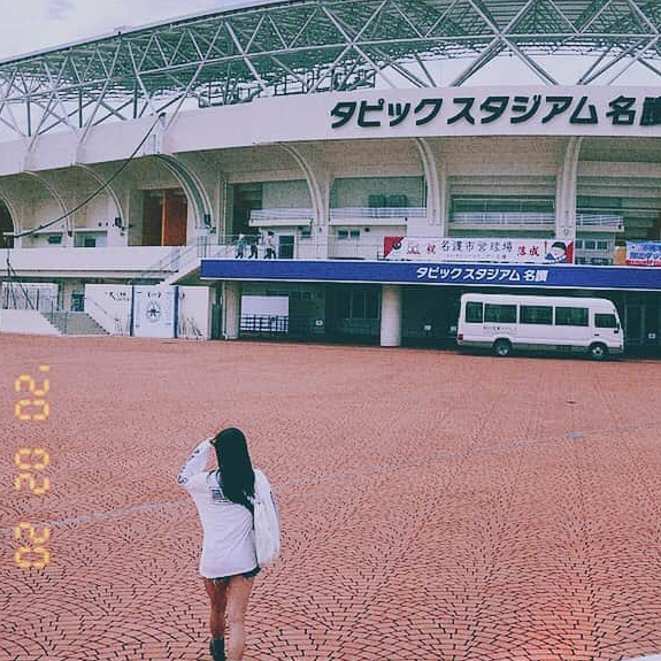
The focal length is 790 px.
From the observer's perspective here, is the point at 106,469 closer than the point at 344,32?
Yes

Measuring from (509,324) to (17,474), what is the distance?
24.3 meters

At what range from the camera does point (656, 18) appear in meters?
39.1

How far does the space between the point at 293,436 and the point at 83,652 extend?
27.6 feet

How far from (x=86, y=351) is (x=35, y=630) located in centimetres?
2564

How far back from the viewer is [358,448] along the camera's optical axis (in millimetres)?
12901

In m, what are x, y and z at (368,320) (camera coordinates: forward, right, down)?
(42.59, 2.05, -0.56)

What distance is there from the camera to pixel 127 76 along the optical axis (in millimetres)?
48290

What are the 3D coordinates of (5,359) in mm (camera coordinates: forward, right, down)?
(26853, -10765, 936)

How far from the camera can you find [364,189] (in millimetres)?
39987

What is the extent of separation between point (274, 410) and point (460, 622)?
35.3 feet

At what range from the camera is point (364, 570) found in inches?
287

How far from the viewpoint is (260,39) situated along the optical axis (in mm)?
44382

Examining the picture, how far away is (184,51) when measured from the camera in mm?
46743

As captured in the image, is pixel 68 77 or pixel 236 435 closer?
pixel 236 435

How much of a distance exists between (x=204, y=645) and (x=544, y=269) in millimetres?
29285

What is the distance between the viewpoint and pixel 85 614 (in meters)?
6.22

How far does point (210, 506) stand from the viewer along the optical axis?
16.2ft

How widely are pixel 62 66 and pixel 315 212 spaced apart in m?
20.3

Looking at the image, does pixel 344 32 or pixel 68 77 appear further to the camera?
pixel 68 77

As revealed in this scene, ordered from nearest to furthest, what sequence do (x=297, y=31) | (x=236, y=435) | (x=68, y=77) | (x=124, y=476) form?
(x=236, y=435), (x=124, y=476), (x=297, y=31), (x=68, y=77)

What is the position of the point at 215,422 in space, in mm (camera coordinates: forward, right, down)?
(15147, -2163, 1731)

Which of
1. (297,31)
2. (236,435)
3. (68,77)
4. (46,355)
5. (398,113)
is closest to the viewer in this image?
(236,435)
